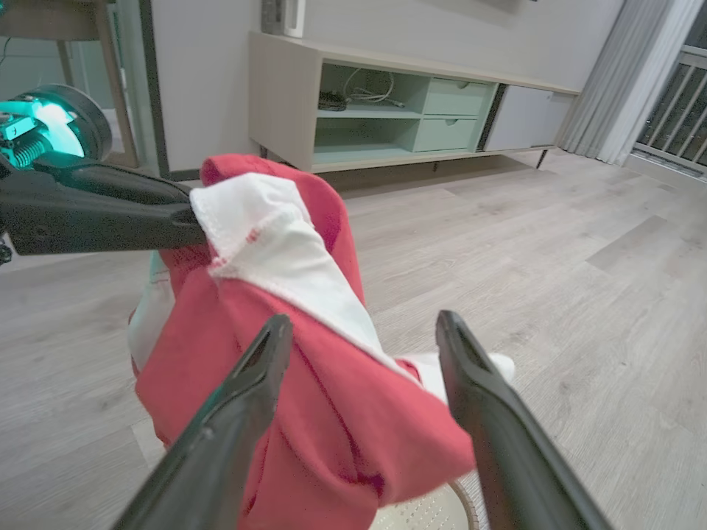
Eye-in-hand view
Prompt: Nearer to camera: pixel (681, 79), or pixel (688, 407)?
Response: pixel (688, 407)

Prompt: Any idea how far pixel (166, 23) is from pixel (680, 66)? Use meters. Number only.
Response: 3.96

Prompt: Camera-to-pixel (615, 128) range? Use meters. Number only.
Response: 3.12

